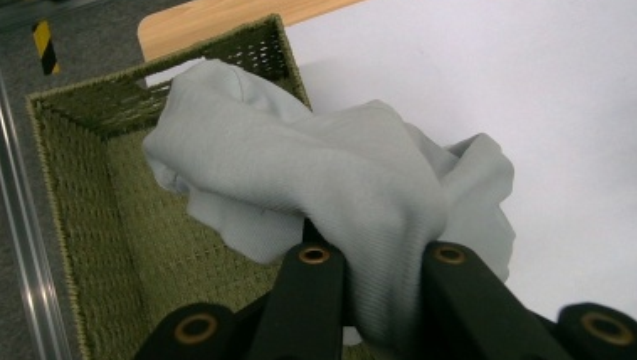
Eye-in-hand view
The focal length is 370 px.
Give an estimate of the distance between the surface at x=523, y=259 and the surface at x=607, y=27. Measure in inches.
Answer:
Around 13.0 in
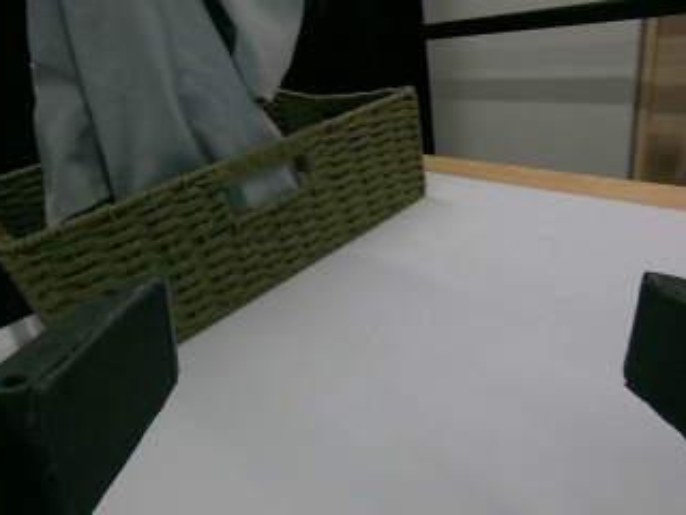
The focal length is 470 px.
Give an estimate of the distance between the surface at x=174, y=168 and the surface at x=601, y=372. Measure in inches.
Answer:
Around 12.6 in
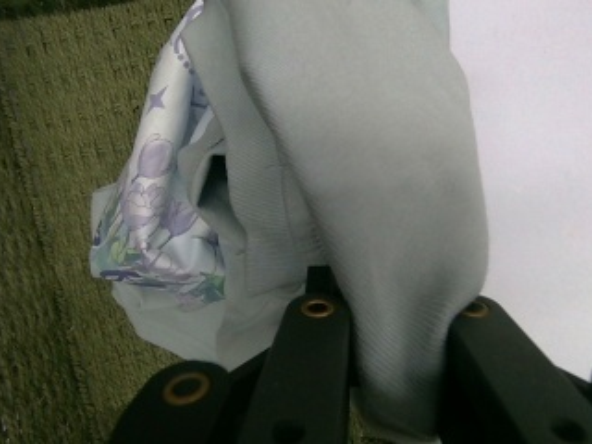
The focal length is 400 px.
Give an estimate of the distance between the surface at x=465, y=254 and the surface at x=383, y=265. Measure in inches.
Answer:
Around 0.7 in
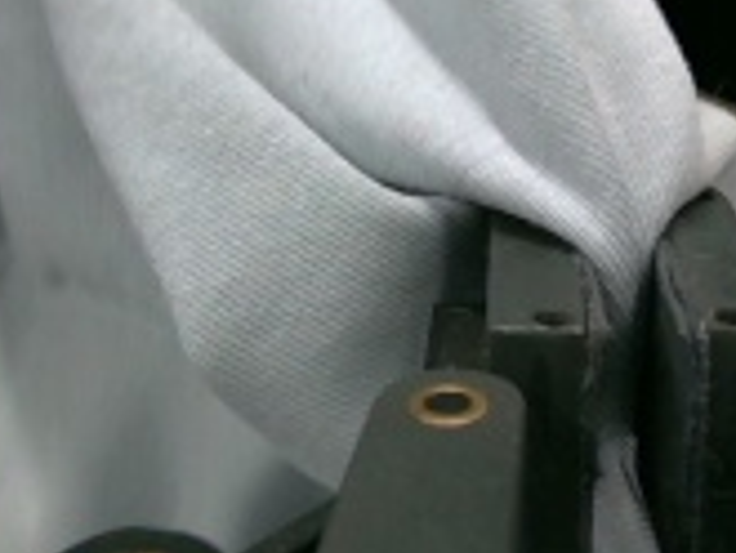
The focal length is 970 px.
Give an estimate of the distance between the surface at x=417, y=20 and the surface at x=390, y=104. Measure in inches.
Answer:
Around 0.4 in
